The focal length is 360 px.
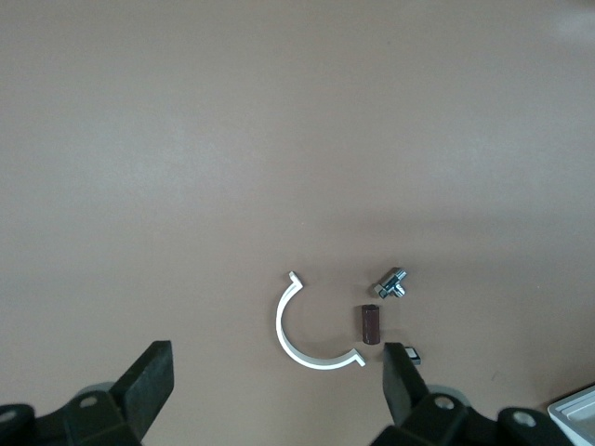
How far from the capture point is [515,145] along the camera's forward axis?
1.959 feet

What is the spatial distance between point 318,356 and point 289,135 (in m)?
0.378

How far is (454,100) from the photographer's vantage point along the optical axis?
58.5cm

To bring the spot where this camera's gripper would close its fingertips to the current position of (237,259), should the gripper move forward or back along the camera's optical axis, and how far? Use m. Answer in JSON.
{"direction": "forward", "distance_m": 0.436}

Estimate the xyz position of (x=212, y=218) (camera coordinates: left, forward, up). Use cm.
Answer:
(14.4, 59.1, 1.3)

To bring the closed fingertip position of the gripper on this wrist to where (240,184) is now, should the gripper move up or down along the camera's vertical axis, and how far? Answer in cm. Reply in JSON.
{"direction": "up", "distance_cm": 13.2}

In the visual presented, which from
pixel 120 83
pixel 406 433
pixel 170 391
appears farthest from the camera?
pixel 120 83

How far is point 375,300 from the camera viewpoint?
24.30 inches

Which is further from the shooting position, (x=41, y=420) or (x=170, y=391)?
(x=170, y=391)

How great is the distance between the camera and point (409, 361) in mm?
134

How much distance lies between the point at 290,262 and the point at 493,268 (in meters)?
0.350

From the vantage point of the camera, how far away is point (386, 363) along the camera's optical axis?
15.9 cm

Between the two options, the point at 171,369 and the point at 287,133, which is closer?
the point at 171,369

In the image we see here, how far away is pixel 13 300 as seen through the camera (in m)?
0.593

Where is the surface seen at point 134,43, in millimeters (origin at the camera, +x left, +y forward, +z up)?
(259, 556, 287)

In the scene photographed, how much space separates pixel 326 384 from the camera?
630 mm

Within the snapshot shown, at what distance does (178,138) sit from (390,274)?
0.415 metres

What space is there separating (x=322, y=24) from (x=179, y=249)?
16.82 inches

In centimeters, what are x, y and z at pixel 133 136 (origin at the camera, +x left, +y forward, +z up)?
(26.7, 57.2, 14.5)

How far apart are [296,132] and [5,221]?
1.617 feet

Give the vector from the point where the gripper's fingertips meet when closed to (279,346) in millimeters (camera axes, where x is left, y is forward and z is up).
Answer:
(26, 455, -143)

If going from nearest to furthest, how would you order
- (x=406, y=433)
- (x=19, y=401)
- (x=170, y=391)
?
(x=406, y=433)
(x=170, y=391)
(x=19, y=401)

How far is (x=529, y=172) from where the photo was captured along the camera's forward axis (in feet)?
1.978

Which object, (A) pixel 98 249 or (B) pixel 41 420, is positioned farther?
(A) pixel 98 249

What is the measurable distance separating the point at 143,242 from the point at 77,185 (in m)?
0.139

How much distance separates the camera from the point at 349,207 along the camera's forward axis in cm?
59.8

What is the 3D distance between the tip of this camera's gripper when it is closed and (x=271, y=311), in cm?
45.7
